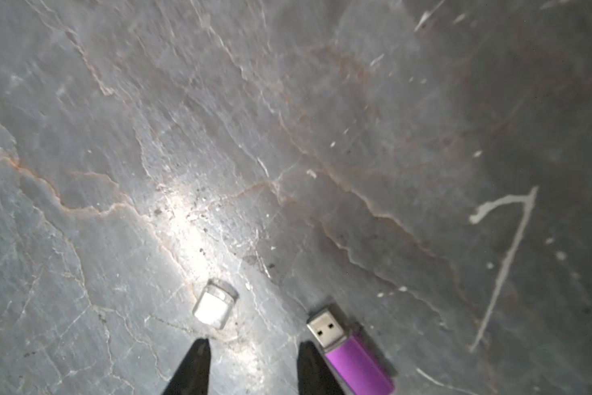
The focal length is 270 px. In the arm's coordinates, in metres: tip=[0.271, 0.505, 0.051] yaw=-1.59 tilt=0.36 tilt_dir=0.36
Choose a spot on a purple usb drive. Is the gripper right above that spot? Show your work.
Purple usb drive: at (356, 364)
Where the gripper would land: (269, 300)
Gap right in the picture ≈ 0.040 m
Gap up in the picture ≈ -0.021 m
Picture right, in the arm's axes = (cos(yaw), sin(yaw)) = (cos(-1.59), sin(-1.59)) = (-0.019, -1.000)
Picture up, in the arm's axes = (-sin(yaw), cos(yaw)) = (1.000, -0.019)
Move = gap right · picture right + gap up · picture up = 0.040 · (-0.019, -1.000) + (-0.021) · (1.000, -0.019) = (-0.022, -0.040) m
Goal = tip + move = (0.271, 0.505) + (-0.022, -0.040) = (0.249, 0.465) m
Distance to move = √((-0.022)² + (-0.040)²) = 0.046 m
Lined up (within 0.02 m)? 0.046 ≥ 0.02, so no
